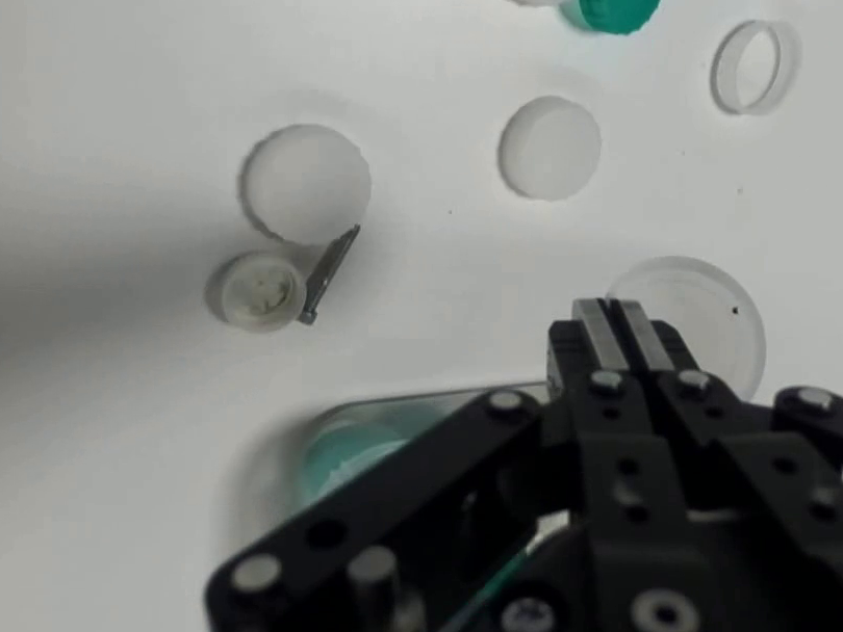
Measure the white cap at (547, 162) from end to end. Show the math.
Physical size ≈ 3.9 cm
Edge pixels: (540, 198), (560, 98)
Size in pixels = √((560 − 540)² + (198 − 98)²) = 102 px
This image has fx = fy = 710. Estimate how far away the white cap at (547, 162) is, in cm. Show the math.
Distance from the camera = focal length × physical size / size in pixels = 710 × 3.9 / 102 = 27.1 cm
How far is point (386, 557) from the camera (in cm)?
8.7
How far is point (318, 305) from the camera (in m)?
0.257
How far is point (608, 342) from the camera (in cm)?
13.9
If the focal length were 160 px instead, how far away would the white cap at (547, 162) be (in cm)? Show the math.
Distance from the camera = focal length × physical size / size in pixels = 160 × 3.9 / 102 = 6.1 cm
